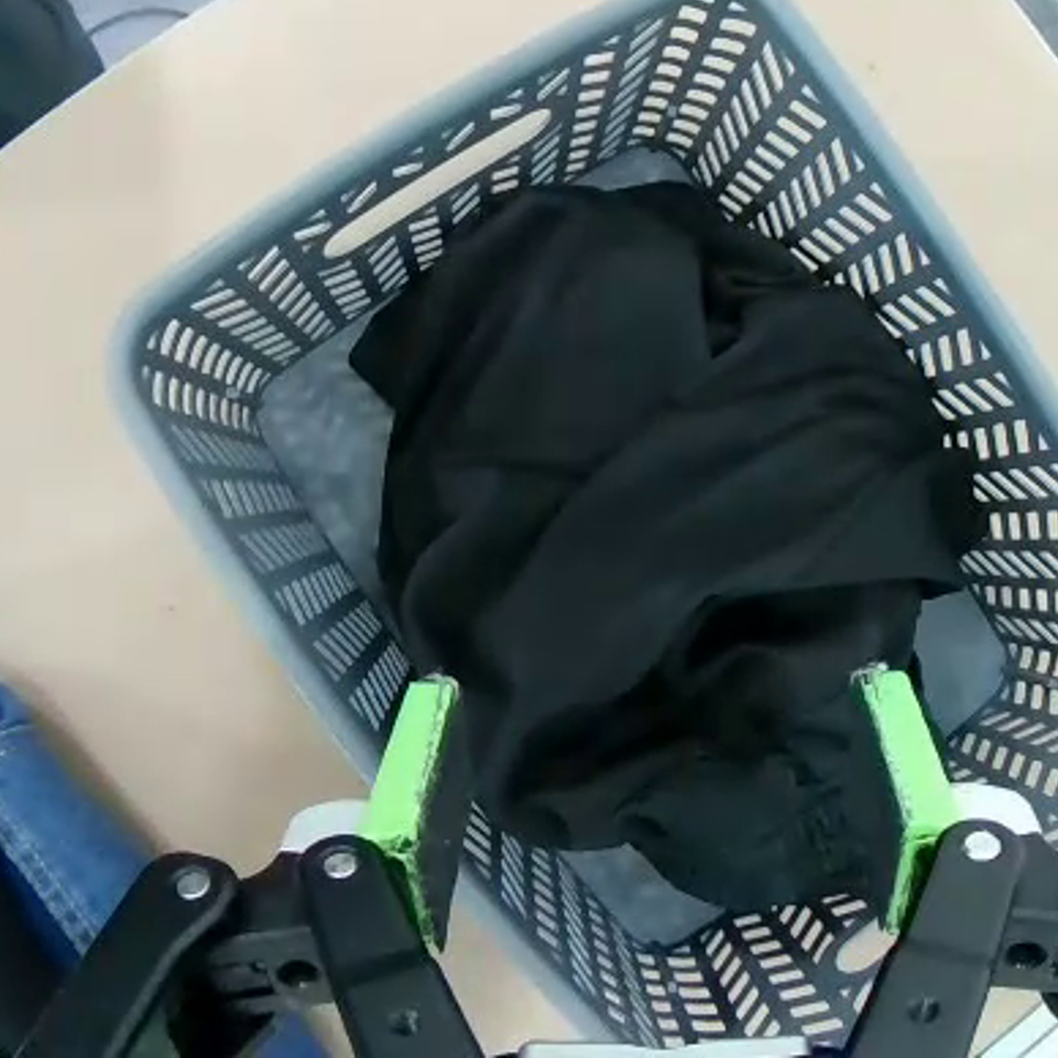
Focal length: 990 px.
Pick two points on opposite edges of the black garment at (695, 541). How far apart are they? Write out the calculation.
Actual span: about 20.1 cm
Edges: (384, 580), (974, 507)
Span in pixels = sqrt((974 - 384)^2 + (580 - 507)^2) = 594 px
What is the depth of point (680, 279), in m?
0.31
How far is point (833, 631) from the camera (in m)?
0.26
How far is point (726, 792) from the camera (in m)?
0.23
